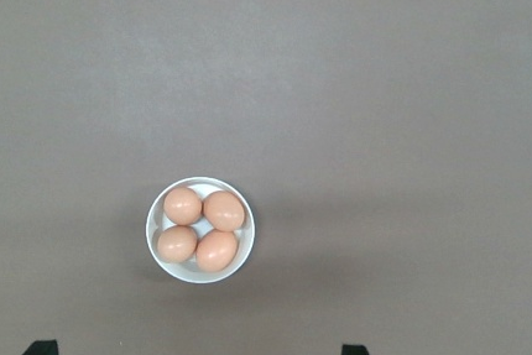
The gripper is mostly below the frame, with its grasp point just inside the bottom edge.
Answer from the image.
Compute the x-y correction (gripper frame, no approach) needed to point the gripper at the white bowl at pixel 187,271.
1.6 in left, 3.4 in down.
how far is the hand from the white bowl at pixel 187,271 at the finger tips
15.0 in.
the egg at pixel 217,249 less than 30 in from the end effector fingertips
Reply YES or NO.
YES.
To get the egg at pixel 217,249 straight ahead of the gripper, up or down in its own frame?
Down.
